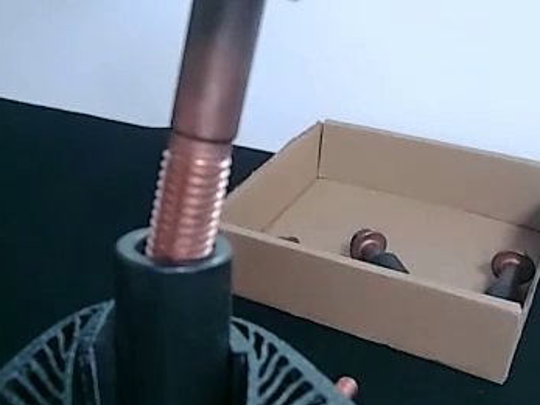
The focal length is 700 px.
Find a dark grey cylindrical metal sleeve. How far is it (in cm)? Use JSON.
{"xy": [171, 309], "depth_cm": 10.6}
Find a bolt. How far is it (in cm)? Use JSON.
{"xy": [514, 270], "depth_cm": 35.0}
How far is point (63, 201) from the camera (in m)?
0.470
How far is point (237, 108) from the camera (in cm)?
10.1
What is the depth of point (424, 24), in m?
0.432
